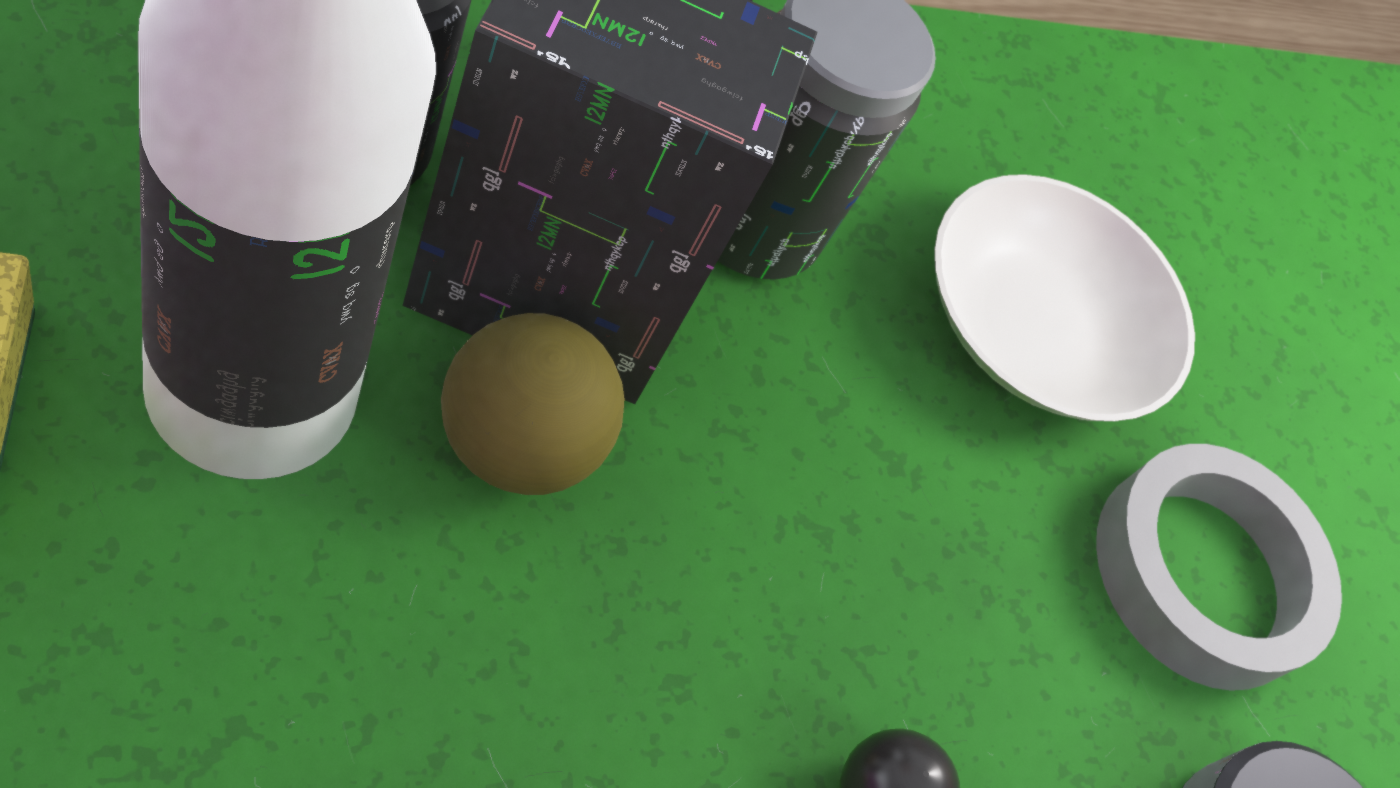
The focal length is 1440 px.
<question>In terms of depth, which comes first from the camera: the jar seen at (x=833, y=129) or the surface at (x=1099, y=378)?</question>
<answer>the jar seen at (x=833, y=129)</answer>
<question>In terms of depth, which comes first from the camera: the bowl seen at (x=1063, y=299) or the box seen at (x=604, y=164)?</question>
<answer>the box</answer>
<question>In terms of depth, which comes first from the camera: the surface at (x=562, y=36) or the surface at (x=1206, y=9)?</question>
<answer>the surface at (x=562, y=36)</answer>
<question>In terms of depth, which comes first from the camera: the surface at (x=138, y=440) or the surface at (x=243, y=306)?</question>
<answer>the surface at (x=243, y=306)</answer>
